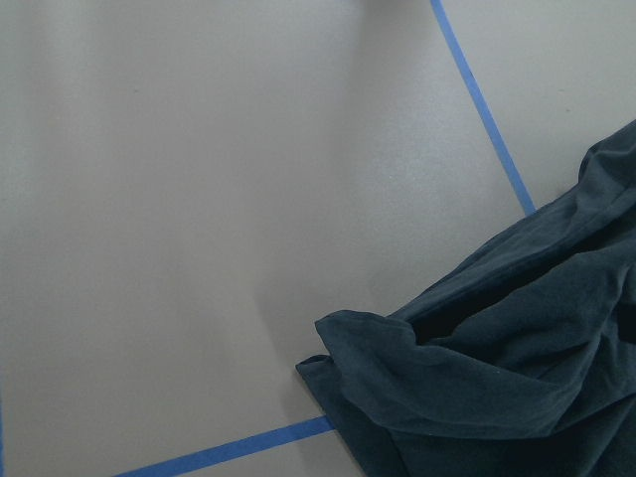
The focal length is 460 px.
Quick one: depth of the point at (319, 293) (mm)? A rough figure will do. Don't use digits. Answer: Three hundred thirty-one millimetres
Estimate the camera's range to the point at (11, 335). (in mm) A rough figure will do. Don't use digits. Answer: Three hundred nine millimetres
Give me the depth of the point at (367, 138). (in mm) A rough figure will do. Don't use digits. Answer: Three hundred seventy-seven millimetres
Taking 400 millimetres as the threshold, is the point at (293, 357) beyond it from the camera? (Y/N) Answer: N
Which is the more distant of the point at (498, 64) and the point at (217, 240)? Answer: The point at (498, 64)
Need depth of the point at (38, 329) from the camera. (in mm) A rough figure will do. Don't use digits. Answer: Three hundred eleven millimetres
